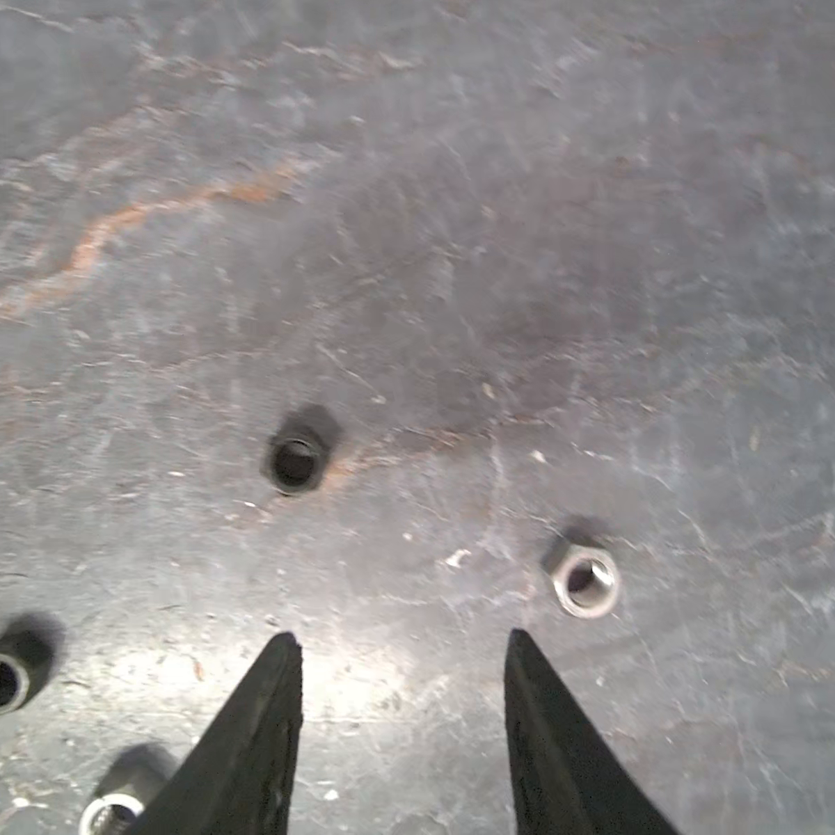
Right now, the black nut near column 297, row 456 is 8.7 cm from the gripper tips.
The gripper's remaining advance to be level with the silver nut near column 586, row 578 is 6.5 cm.
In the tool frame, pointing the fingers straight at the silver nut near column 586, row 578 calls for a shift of 7.0 cm right and 4.6 cm down.
